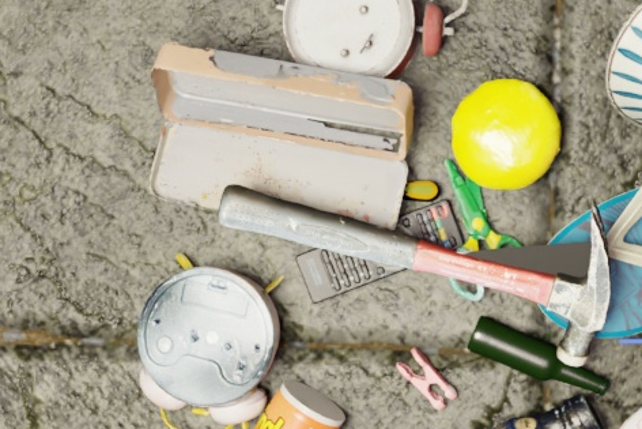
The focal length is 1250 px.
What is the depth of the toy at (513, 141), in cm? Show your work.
Edges: (506, 78), (506, 190)
Physical size ≈ 9.5 cm
Size in the image = 190 − 78 = 112 px
Depth = focal length × physical size / size in the image = 1250 × 9.5 / 112 = 106.0 cm
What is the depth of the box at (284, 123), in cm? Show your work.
Edges: (156, 97), (413, 138)
Physical size ≈ 21.5 cm
Size in the image = √((413 − 156)² + (138 − 97)²) = 260 px
Depth = focal length × physical size / size in the image = 1250 × 21.5 / 260 = 103.4 cm
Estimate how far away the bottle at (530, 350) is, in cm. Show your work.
Edges: (473, 331), (607, 389)
Physical size ≈ 12.4 cm
Size in the image = √((607 − 473)² + (389 − 331)²) = 146 px
Depth = focal length × physical size / size in the image = 1250 × 12.4 / 146 = 106.2 cm
